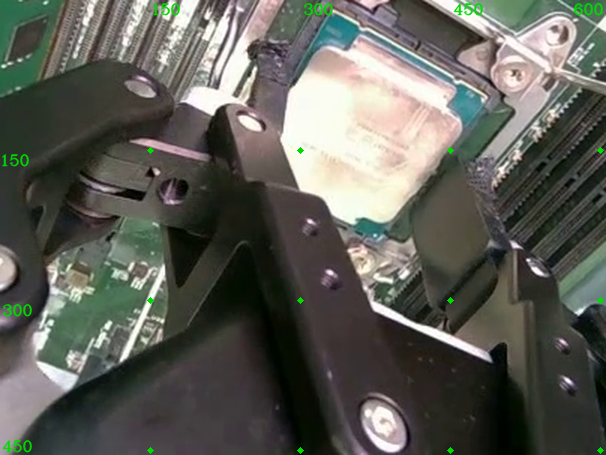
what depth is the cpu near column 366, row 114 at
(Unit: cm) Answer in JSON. {"estimate_cm": 14.5}
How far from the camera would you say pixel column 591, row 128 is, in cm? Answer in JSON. {"estimate_cm": 15.3}
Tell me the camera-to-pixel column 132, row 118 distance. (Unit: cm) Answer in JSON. {"estimate_cm": 9.7}
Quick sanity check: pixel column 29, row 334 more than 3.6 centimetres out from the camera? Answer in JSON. {"estimate": true}
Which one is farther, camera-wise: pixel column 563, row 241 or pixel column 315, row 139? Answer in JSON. {"estimate": "pixel column 563, row 241"}
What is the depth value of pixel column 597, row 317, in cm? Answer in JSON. {"estimate_cm": 11.4}
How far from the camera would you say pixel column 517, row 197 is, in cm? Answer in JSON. {"estimate_cm": 16.6}
